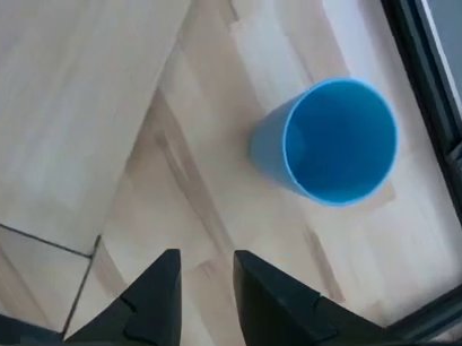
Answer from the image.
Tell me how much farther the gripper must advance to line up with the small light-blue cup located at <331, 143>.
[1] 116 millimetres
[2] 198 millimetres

[2] 198 millimetres

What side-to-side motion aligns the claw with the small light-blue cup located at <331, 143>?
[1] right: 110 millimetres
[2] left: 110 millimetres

[1] right: 110 millimetres

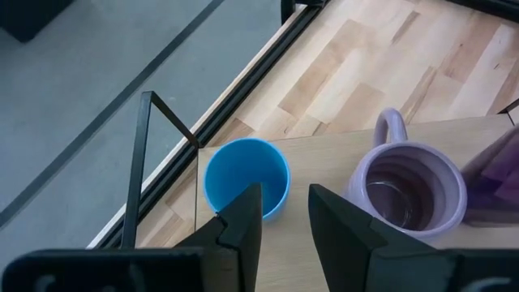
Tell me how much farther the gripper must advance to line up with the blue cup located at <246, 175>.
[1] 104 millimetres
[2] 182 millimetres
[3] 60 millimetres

[2] 182 millimetres

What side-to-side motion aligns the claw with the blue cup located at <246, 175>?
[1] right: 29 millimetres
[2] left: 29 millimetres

[2] left: 29 millimetres

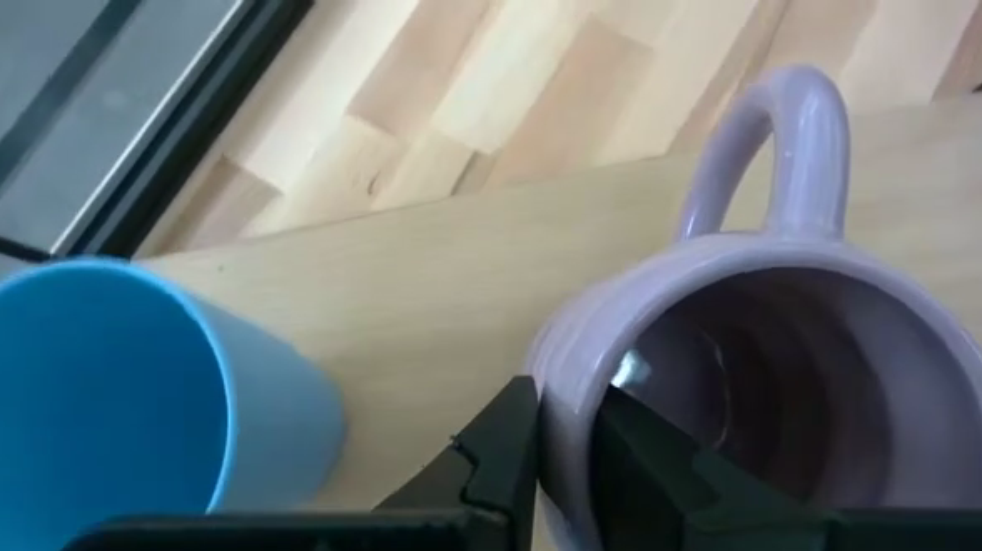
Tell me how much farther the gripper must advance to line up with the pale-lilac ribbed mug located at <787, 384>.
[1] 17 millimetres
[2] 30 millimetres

[2] 30 millimetres

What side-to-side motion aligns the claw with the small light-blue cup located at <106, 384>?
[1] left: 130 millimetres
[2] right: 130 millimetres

[1] left: 130 millimetres

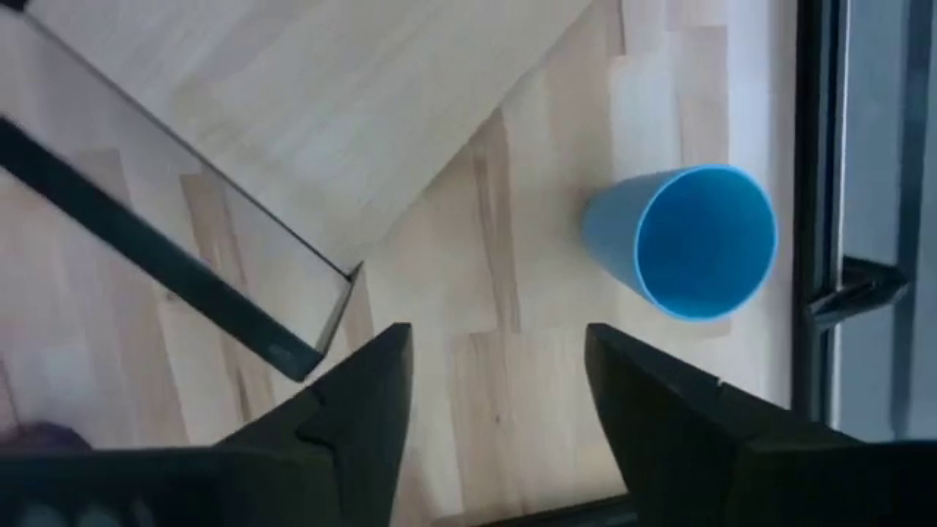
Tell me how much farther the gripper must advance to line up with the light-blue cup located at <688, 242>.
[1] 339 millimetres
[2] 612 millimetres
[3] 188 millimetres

[3] 188 millimetres

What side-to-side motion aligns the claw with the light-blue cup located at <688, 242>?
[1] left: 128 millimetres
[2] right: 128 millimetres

[2] right: 128 millimetres

